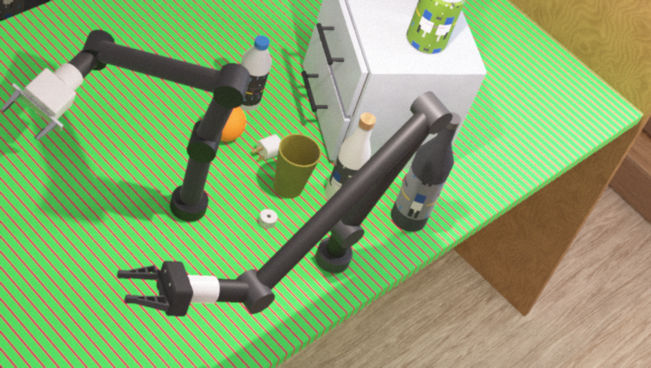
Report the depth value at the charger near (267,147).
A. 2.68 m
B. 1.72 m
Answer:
A.
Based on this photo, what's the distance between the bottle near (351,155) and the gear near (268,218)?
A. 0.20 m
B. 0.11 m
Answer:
A.
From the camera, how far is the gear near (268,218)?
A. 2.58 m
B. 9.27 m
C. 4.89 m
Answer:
A.
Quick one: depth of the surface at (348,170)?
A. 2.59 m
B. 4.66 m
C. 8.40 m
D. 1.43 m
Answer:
A.
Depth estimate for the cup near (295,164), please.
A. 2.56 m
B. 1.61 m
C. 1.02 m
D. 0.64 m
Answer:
A.
